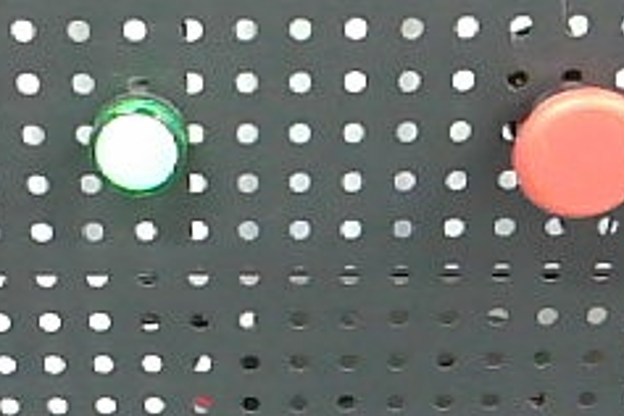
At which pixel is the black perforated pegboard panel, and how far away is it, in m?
(138, 269), 0.403 m
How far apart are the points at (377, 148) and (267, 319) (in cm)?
6.6
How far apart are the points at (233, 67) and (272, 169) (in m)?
0.03
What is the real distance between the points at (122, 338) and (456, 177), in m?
0.12
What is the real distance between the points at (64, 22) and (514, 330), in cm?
16.8
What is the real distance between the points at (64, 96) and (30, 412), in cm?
10.9
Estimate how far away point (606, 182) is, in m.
0.37
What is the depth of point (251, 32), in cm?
37.1
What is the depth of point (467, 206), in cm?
39.4
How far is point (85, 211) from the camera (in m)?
0.39
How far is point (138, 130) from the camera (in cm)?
36.9
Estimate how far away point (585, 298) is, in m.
0.41
